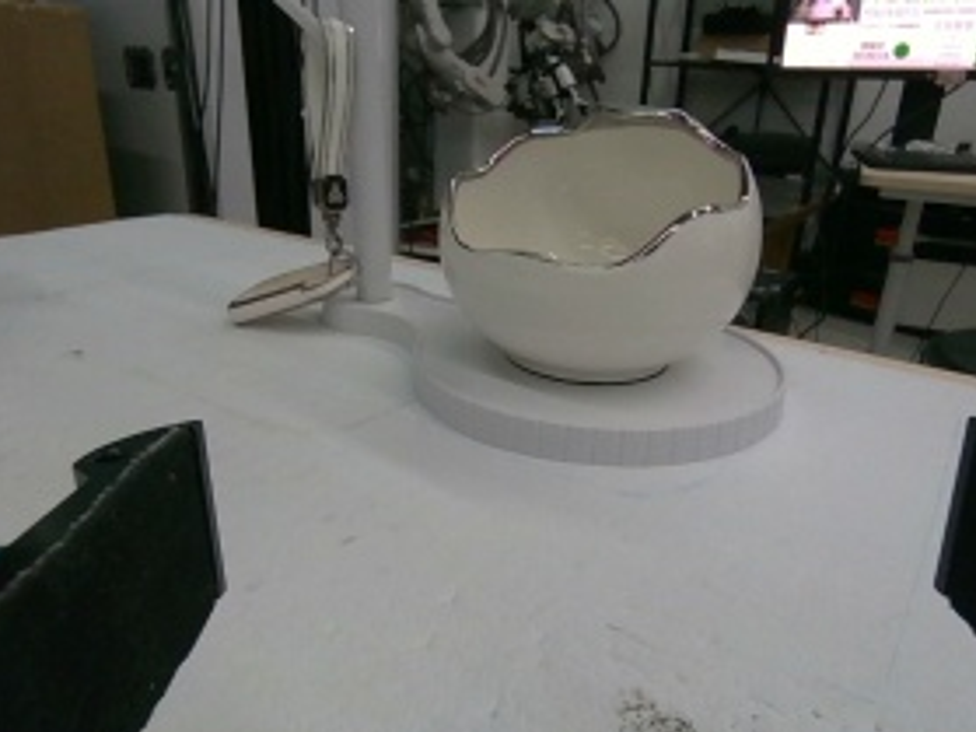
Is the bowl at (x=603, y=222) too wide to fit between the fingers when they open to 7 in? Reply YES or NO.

NO

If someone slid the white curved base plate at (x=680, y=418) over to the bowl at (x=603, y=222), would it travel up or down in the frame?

up

